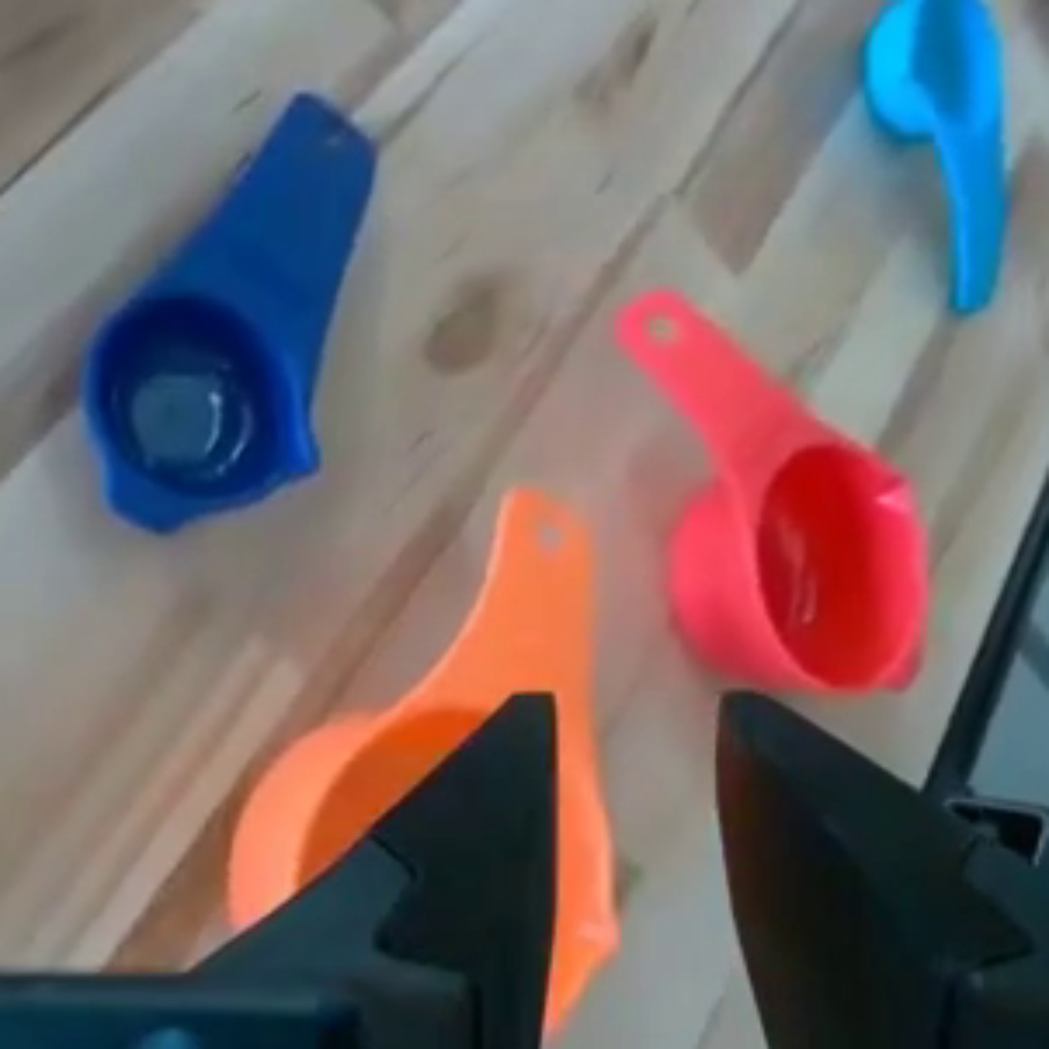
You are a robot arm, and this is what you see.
Input: Which half of the frame is the worse place to drop a tool that must not touch the handle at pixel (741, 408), left or right?
[1] right [2] left
Output: [1] right
Input: The handle would fall on which page of a book spread, right or left, if the image is printed as-is?
[1] right [2] left
Output: [1] right
